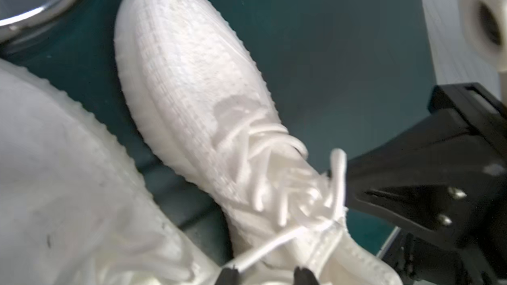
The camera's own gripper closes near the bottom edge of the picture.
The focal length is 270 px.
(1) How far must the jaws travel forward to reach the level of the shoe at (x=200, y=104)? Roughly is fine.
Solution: 3 inches
